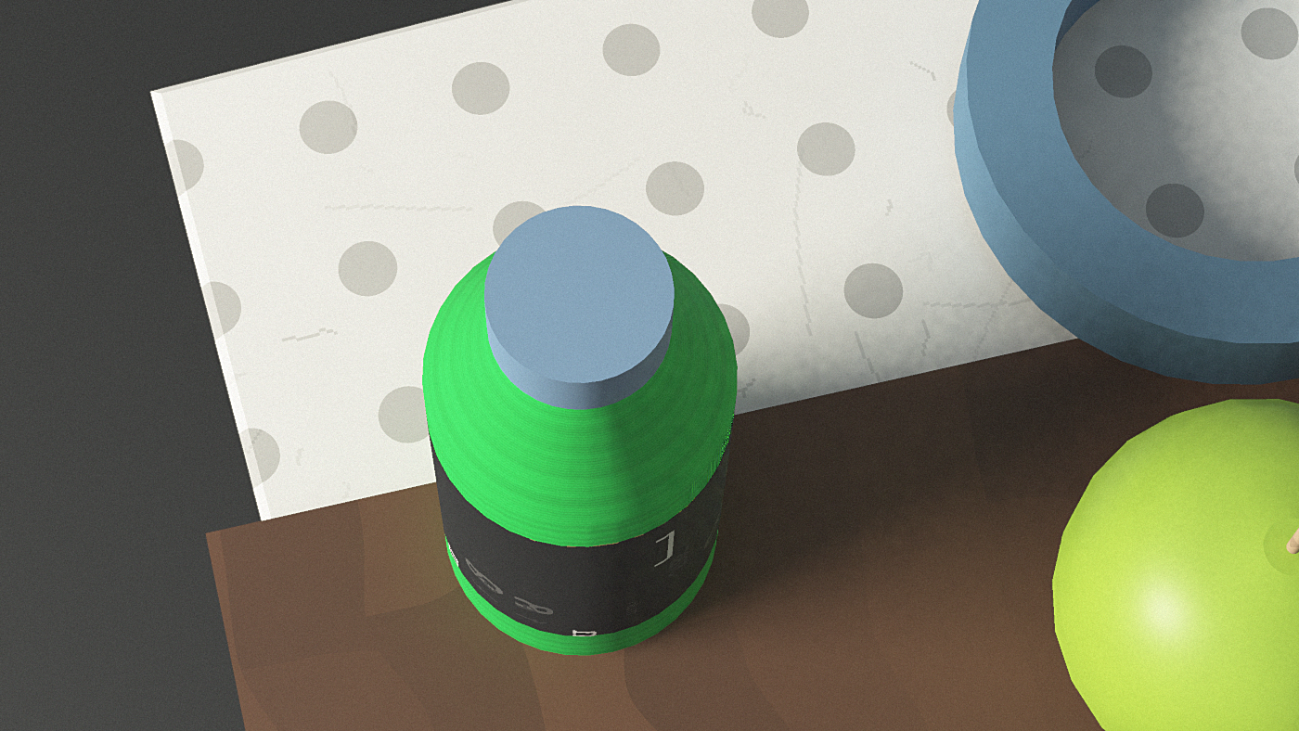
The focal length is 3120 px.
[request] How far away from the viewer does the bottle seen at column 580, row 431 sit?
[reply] 50.6 centimeters
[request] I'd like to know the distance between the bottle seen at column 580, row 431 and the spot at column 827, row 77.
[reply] 16.6 centimeters
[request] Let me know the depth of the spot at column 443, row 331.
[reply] 52.5 centimeters
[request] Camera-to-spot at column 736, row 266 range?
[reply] 63.4 centimeters
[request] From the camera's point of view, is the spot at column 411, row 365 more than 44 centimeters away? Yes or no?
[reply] yes
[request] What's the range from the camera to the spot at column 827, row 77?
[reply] 64.8 centimeters
